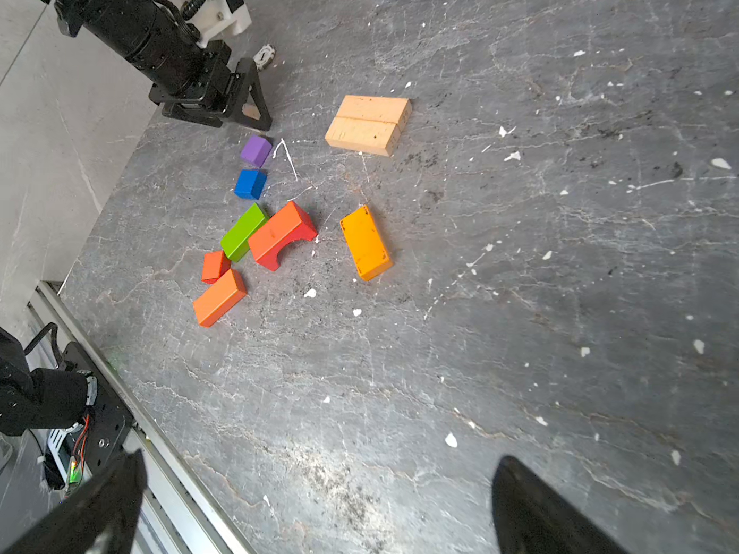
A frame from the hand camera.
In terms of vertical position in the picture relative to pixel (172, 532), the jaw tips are further up.
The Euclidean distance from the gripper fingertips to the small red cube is 32.7 centimetres.
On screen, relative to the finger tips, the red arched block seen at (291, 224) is higher.
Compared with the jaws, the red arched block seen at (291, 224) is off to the left.
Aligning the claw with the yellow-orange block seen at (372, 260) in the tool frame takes 4.9 centimetres to the right and 4.2 centimetres down.
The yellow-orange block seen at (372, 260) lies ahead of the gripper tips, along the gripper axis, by 20.4 centimetres.
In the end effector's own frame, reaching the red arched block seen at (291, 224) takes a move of 2.1 centimetres to the left, 3.2 centimetres down and 25.5 centimetres forward.
